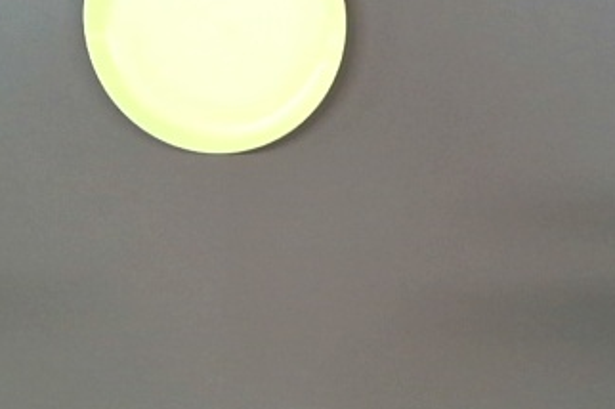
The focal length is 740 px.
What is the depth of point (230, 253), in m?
0.57
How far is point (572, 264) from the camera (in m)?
0.57
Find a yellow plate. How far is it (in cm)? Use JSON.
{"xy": [216, 21], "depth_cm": 53.1}
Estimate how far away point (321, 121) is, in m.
0.55
